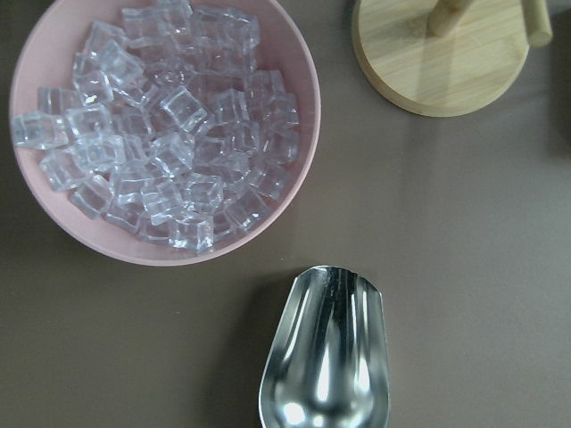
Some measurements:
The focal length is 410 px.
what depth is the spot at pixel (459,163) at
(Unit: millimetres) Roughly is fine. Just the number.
414
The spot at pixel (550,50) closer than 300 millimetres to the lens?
no
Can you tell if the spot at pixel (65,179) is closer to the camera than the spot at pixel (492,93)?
yes
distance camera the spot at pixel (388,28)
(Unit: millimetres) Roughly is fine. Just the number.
410
